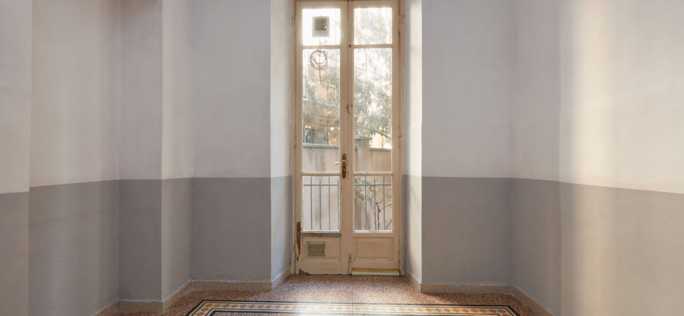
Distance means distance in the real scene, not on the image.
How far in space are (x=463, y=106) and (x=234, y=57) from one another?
2.16m

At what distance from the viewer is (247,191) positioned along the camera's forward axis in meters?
3.45

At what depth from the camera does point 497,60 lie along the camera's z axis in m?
3.38

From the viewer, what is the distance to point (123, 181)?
3.00 meters

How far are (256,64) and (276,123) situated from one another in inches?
22.6

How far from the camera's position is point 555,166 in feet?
8.89

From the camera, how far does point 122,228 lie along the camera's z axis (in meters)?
2.98

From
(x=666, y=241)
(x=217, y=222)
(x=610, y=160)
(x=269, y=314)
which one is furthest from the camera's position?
(x=217, y=222)

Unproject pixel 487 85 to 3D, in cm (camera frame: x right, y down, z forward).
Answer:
(132, -66, 338)

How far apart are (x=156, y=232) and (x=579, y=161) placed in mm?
3139

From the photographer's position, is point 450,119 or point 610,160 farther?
point 450,119

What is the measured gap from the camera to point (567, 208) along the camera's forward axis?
8.44 ft

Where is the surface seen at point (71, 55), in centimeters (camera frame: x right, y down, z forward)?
(-184, -70, 254)

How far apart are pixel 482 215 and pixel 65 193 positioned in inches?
127

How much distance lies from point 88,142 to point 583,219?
11.3 feet

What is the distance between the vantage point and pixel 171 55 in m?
3.13

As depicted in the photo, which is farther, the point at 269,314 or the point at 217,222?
the point at 217,222

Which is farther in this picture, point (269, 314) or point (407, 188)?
point (407, 188)

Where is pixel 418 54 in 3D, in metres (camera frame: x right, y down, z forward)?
(0.72, -0.97, 3.48)

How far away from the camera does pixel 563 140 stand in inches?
103

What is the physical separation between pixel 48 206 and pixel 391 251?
2925 millimetres

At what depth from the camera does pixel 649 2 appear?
191 cm

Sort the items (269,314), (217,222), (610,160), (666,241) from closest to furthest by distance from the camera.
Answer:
(666,241) < (610,160) < (269,314) < (217,222)
